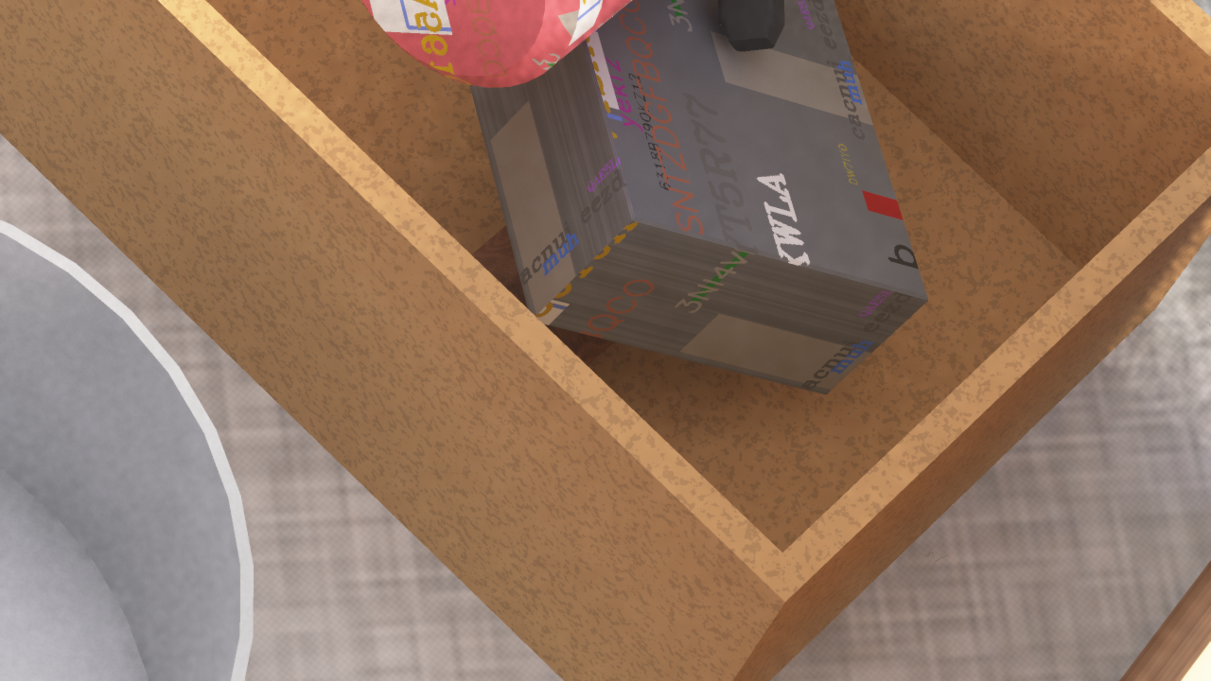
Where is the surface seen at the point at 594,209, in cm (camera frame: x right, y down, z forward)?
(-0.3, -3.2, 125.9)

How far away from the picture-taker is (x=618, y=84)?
1.27 meters

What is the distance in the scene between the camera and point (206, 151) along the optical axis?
49.49 inches

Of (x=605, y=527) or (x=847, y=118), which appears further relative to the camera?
(x=847, y=118)

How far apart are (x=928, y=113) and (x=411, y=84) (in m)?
0.14

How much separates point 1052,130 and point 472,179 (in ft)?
0.50

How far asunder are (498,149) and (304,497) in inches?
4.00

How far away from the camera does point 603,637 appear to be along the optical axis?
1273 mm

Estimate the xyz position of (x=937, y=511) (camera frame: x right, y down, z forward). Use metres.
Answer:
(0.086, 0.044, 1.329)

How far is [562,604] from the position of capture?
1277mm

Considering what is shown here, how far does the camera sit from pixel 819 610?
1.28 meters

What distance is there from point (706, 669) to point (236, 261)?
15.8 centimetres

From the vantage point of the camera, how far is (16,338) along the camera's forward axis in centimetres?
123.2

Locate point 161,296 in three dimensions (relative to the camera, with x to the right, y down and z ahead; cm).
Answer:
(-11.4, -1.1, 132.5)

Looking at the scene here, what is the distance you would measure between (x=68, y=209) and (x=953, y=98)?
0.24m

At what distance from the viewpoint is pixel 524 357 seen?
3.963ft

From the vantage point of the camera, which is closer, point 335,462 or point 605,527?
point 605,527

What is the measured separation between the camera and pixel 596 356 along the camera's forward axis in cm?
131.8

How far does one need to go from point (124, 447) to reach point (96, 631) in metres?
0.07

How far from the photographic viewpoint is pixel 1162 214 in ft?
4.14
